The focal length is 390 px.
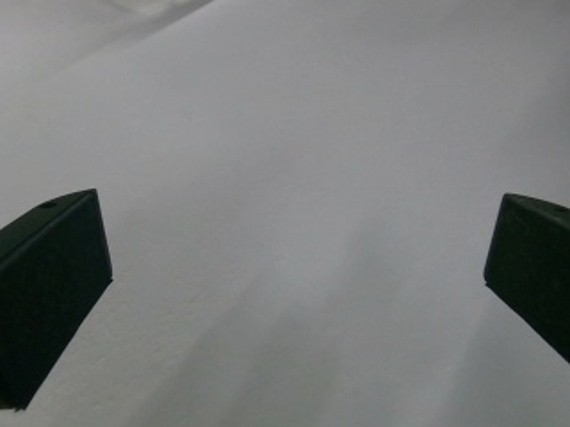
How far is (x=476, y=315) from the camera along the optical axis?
14.2 centimetres

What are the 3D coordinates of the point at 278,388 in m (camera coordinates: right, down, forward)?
(-0.002, 0.058, 0.127)

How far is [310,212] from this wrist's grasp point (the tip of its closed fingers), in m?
0.055

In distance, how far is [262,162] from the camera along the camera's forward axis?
0.183 meters

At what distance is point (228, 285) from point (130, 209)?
5.9cm

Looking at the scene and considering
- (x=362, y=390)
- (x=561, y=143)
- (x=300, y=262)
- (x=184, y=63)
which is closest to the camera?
(x=362, y=390)

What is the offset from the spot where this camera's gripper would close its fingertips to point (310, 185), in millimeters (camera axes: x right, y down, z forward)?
(6, -14, 63)

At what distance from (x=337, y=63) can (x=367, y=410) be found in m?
0.183

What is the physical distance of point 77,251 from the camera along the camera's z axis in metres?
0.079

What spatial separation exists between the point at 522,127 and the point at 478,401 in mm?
138

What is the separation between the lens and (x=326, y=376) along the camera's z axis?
0.425 feet

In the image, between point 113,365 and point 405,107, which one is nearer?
point 113,365

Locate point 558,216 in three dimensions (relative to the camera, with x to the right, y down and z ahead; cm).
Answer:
(5.3, 0.1, 7.7)

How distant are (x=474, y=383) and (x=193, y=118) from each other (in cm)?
16.9

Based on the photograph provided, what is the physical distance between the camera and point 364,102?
208 mm

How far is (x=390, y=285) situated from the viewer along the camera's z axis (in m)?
0.148

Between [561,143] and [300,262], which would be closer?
[300,262]

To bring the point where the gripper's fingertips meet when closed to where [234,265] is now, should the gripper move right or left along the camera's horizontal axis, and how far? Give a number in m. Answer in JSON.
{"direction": "left", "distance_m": 0.026}

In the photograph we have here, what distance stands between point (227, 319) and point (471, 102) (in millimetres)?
168

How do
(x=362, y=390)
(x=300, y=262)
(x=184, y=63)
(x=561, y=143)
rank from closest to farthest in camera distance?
(x=362, y=390) < (x=300, y=262) < (x=561, y=143) < (x=184, y=63)

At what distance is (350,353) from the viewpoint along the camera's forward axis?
134 mm

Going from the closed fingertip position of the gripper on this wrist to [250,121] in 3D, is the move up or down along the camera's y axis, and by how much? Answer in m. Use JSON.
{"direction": "up", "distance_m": 0.049}

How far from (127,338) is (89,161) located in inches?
3.68

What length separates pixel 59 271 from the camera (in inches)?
2.87

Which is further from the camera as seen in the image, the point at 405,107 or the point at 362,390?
the point at 405,107

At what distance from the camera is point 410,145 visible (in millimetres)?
190

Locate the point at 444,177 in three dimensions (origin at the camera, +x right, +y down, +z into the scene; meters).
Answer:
(0.072, -0.017, 0.179)
